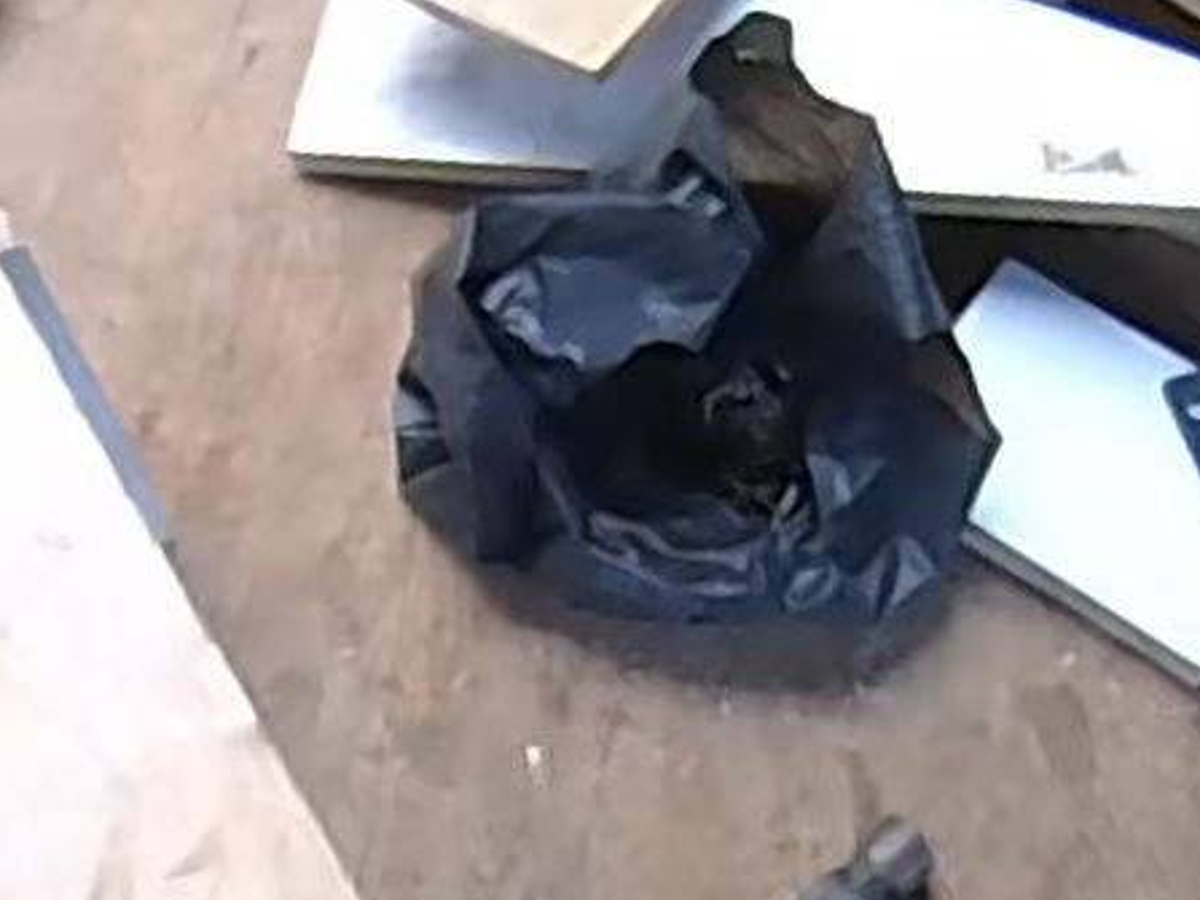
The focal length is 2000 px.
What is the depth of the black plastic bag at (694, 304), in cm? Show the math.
Opposite edges: (756, 14), (760, 654)
Physical size ≈ 21.9 cm
Size in the image = √((760 − 756)² + (654 − 14)²) = 640 px
Distance = focal length × physical size ÷ size in the image = 2000 × 21.9 ÷ 640 = 68.4 cm
